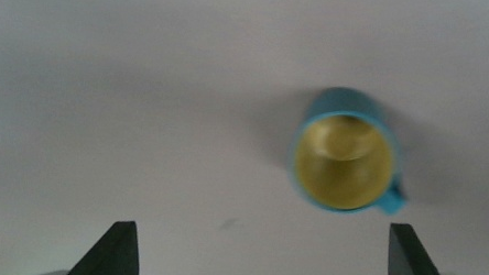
Q1. would 0.14 metres of forward travel leave the gripper short of the cup at <346, 162>
(Y/N)
A1. Y

Q2. The cup at <346, 162>, left or right of the fingertips, and how much? Round it.
A2. 0.06 metres right

